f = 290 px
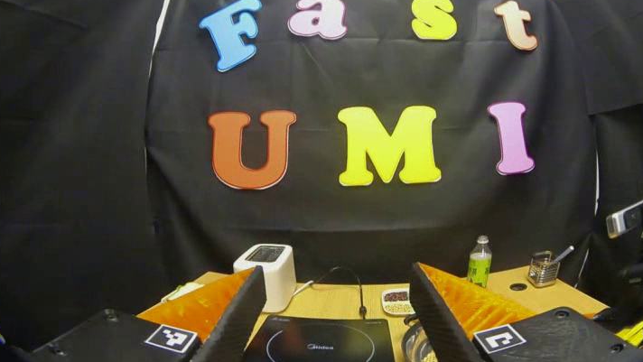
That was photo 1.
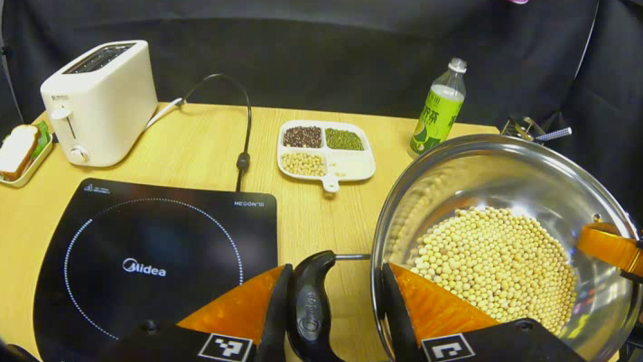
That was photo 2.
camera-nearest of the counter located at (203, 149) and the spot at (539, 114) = The counter located at (203, 149)
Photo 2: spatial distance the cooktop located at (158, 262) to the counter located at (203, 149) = 247mm
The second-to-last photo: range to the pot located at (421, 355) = 399mm
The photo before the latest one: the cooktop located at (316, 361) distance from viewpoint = 422mm
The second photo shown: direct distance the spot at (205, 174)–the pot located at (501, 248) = 379mm
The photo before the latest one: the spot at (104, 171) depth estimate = 760mm
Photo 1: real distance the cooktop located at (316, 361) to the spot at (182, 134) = 904mm
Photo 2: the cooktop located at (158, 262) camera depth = 244mm
